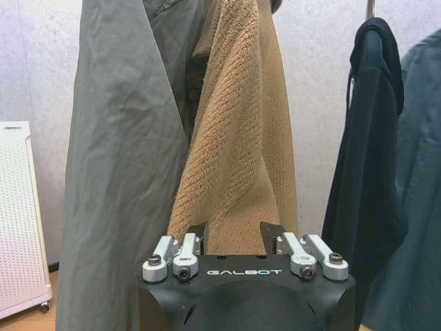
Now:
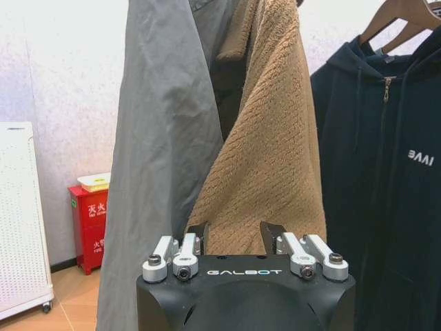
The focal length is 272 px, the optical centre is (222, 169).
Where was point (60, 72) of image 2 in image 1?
[58, 71]
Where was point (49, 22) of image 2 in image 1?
[46, 21]
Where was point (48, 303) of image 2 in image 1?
[46, 302]
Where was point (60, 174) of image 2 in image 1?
[58, 173]
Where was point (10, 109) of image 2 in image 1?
[7, 109]
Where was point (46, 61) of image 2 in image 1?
[43, 60]
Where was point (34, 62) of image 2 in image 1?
[31, 61]
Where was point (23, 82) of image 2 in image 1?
[20, 81]
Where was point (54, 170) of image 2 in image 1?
[52, 170]
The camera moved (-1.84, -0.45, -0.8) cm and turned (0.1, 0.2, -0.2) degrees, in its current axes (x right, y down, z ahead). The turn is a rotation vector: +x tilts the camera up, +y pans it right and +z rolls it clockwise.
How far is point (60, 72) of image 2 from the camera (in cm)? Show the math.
In image 1: (58, 71)
Lens distortion: small
With the camera's turn undone = (58, 71) rotated by (-0.1, -0.2, 0.2) degrees = (57, 71)
Shift in x = 57 - 60 = -3 px, too small to triangulate
Estimated depth ~ 173.7 cm
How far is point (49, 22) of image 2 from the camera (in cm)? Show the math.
In image 1: (46, 21)
Lens distortion: small
With the camera's turn undone = (46, 21) rotated by (-0.1, -0.2, 0.2) degrees = (45, 21)
Shift in x = 45 - 49 = -4 px, too small to triangulate
Estimated depth ~ 165.7 cm
